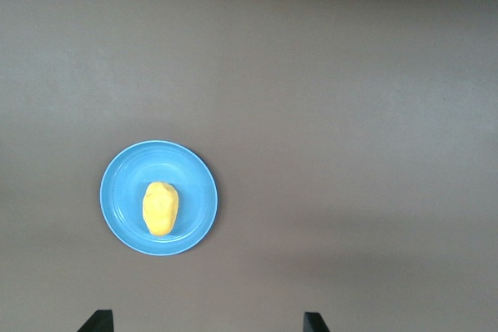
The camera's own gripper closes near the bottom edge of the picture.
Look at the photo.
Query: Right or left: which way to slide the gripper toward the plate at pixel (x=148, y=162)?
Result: left
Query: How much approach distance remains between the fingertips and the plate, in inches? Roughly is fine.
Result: 16
